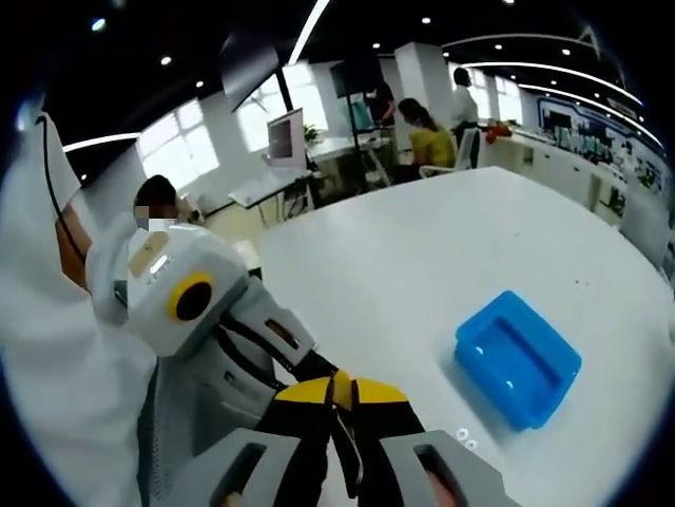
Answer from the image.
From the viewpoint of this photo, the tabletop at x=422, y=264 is 42 centimetres away.
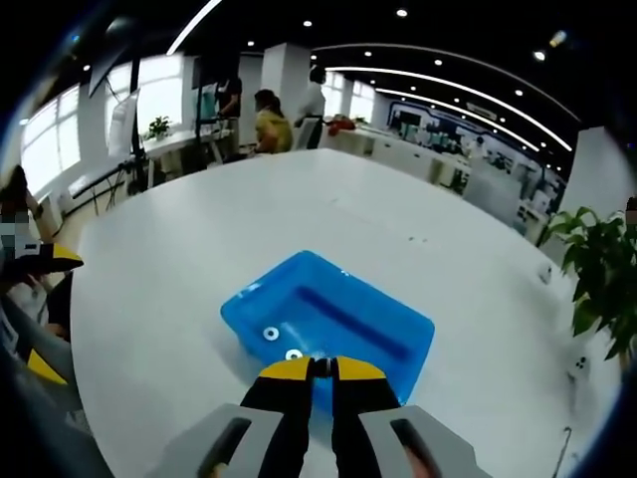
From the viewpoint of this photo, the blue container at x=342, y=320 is 23 centimetres away.
